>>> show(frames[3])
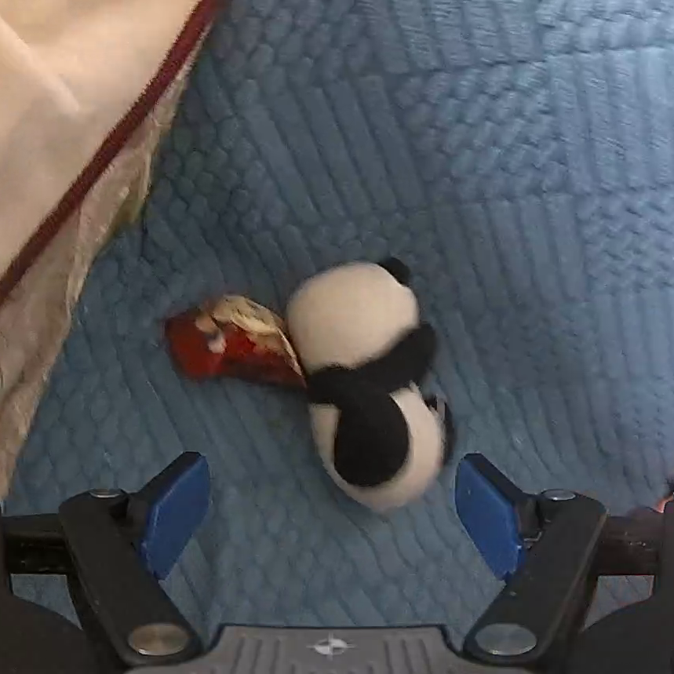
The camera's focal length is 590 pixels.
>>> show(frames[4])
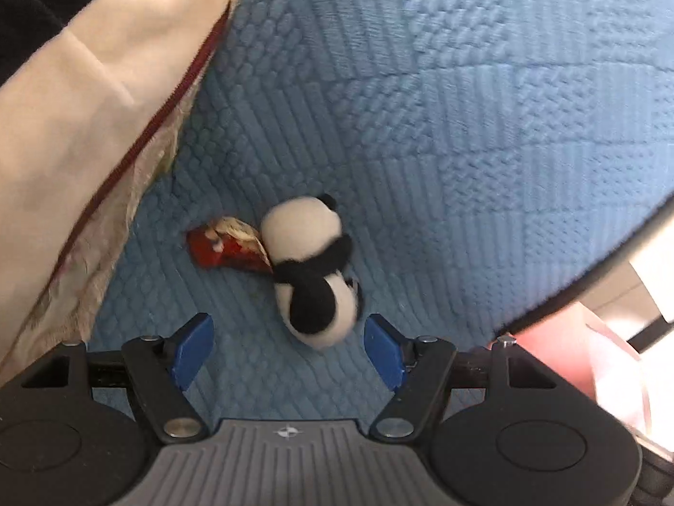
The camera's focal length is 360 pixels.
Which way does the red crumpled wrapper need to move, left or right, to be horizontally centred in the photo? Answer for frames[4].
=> right
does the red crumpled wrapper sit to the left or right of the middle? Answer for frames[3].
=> left
